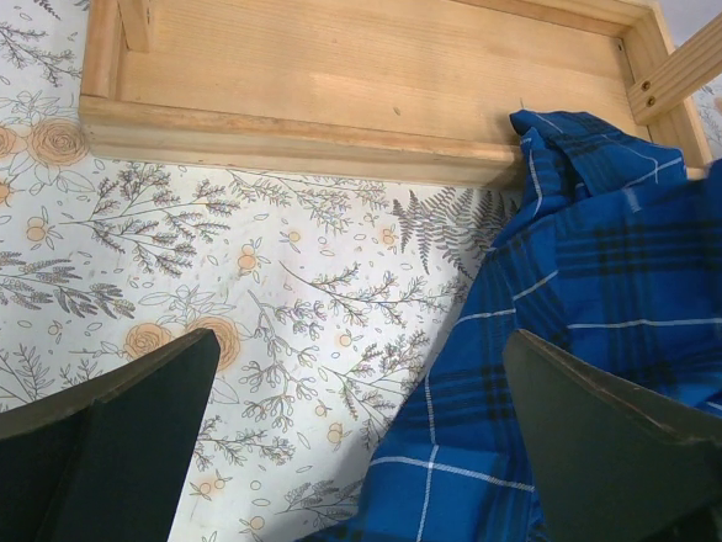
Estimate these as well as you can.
Tell me how far into the scene the spot at pixel (365, 170) sits, measured from the camera.
[A] 258.2 centimetres
[B] 138.2 centimetres
[C] 39.6 centimetres
[D] 74.0 centimetres
=> C
For this photo, is the spot at pixel (348, 128) or the spot at pixel (58, 488) closer to the camera?
[A] the spot at pixel (58, 488)
[B] the spot at pixel (348, 128)
=> A
Does the spot at pixel (428, 461) lie farther from the camera than the spot at pixel (431, 214)?
[A] Yes
[B] No
=> B
Range to the spot at pixel (695, 219)?
[A] 34.4 centimetres
[B] 71.1 centimetres
=> A
I'd like the distance from the camera to the spot at pixel (290, 35).
[A] 74.7 centimetres
[B] 130.1 centimetres
[C] 42.9 centimetres
=> C
What distance is there between the spot at pixel (58, 488) and the spot at pixel (431, 214)?
[A] 54.8 centimetres
[B] 37.1 centimetres
[C] 80.9 centimetres
=> B
